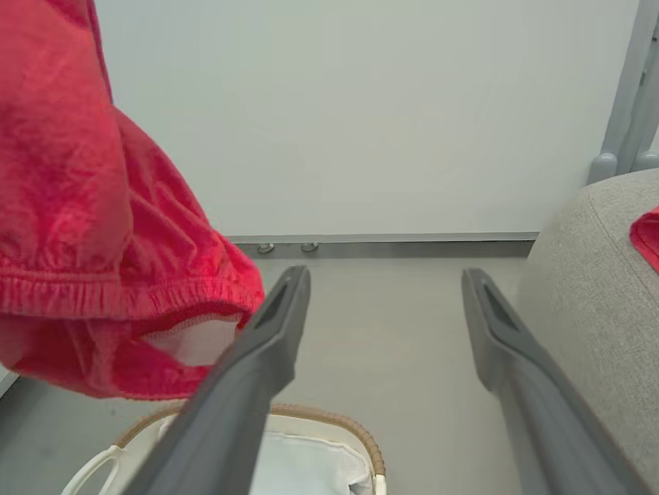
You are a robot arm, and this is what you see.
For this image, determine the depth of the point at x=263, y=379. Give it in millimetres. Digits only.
80
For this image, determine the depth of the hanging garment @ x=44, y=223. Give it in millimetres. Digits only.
137
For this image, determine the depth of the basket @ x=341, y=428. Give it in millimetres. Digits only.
394
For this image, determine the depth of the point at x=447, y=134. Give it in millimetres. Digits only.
599
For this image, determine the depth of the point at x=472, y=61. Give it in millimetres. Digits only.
527
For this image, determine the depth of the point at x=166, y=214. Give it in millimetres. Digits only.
176
